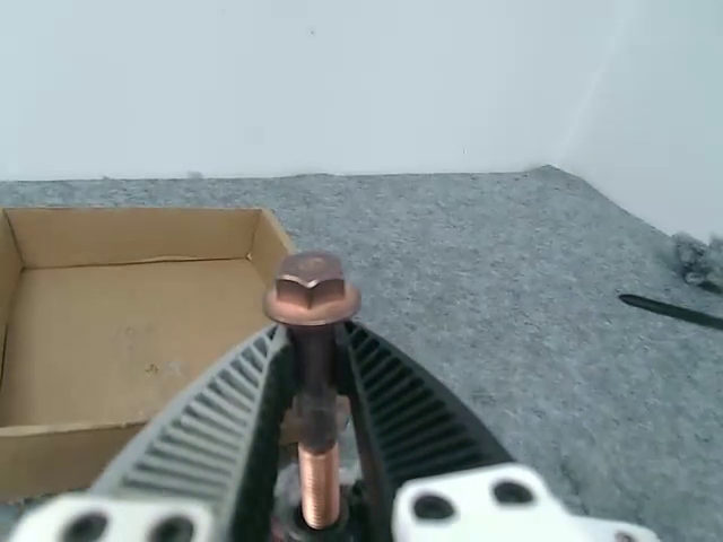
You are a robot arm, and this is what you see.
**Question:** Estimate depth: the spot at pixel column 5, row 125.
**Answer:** 13 in.

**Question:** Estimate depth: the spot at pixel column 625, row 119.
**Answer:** 22 in.

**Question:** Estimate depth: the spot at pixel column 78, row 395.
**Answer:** 9 in.

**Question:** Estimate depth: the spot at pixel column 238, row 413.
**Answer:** 4 in.

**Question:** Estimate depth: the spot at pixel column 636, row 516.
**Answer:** 9 in.

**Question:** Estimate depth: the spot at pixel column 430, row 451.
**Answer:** 3 in.

